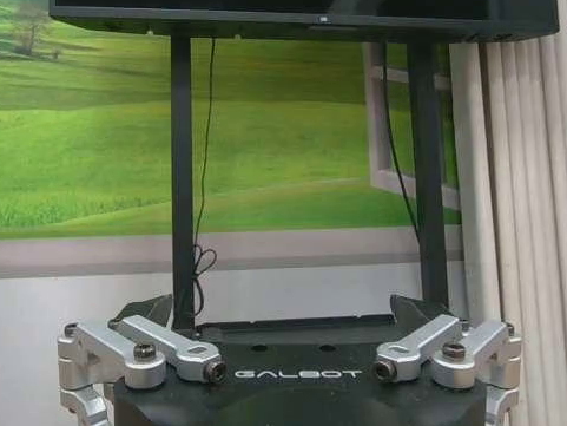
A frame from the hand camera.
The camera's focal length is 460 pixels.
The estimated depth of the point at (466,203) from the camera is 1.035 metres.
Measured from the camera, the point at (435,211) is 0.974 metres away.
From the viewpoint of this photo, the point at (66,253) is 0.974 metres away.
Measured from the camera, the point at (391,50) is 1.097 metres away.
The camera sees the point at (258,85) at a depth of 1.053 metres.
